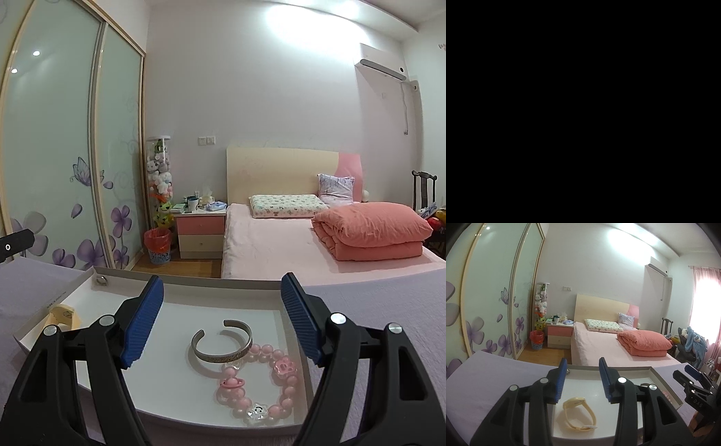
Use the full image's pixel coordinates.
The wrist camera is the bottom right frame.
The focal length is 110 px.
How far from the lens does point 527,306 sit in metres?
1.643

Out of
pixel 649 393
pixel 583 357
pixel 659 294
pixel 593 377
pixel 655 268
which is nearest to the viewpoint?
pixel 649 393

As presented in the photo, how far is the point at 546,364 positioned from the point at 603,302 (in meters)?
1.567

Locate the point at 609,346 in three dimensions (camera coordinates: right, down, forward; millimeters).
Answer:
(335, 141, 1296)

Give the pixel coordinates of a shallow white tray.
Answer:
(663,377)

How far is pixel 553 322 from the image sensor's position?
1831 millimetres

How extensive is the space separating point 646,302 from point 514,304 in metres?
2.756

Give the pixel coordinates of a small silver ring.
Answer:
(568, 372)

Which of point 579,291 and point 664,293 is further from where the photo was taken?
point 664,293

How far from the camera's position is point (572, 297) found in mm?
1991

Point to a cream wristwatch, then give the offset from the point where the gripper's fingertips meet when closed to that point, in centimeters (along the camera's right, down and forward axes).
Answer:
(579, 415), offset (-0.7, 12.9, 3.9)

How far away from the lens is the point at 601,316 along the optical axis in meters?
2.121

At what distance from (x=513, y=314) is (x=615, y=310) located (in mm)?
1898

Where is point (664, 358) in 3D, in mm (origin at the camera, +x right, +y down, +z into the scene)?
(1111, 324, 1097)

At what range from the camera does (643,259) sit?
6.011ft

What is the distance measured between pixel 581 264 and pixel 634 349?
1.839m

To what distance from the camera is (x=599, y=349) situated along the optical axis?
3.880ft

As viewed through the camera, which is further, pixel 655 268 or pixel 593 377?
pixel 655 268

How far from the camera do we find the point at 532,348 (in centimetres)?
174.7

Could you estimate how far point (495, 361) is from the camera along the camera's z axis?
10.18 inches
